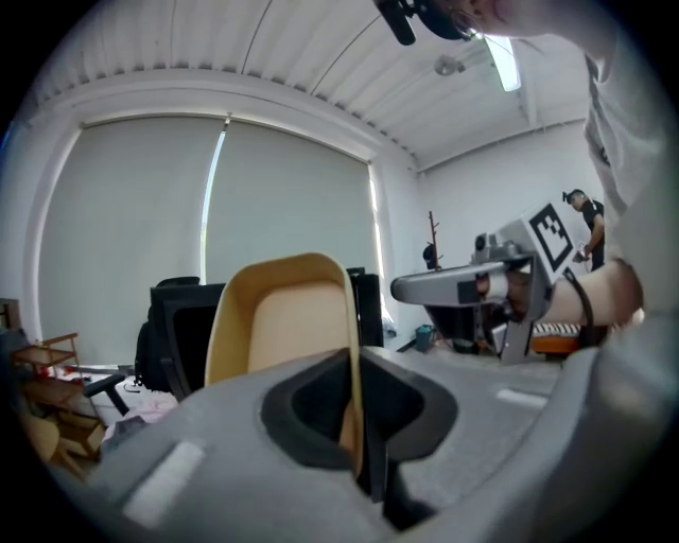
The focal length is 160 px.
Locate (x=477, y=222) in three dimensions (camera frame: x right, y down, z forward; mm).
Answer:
(1846, -674, 1778)

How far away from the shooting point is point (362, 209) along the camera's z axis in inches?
70.27

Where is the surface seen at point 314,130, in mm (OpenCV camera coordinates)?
(-301, -1434, 1313)

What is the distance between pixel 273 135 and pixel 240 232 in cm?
103.0

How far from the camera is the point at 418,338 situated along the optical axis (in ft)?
6.059

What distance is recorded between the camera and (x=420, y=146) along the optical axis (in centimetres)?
191.1

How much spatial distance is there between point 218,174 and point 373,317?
57.50 inches

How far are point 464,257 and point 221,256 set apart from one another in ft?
9.071

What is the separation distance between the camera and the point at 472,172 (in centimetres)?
171.1

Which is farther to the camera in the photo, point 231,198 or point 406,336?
point 406,336

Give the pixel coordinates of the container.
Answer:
(279, 317)

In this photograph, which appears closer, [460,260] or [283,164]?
[283,164]

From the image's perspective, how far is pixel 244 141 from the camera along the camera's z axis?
1.030 metres

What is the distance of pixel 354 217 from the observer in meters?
1.711

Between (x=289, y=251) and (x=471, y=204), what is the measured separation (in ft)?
8.011

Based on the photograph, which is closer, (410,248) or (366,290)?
(366,290)

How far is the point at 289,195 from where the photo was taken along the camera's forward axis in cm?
128.0

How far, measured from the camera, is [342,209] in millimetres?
1614
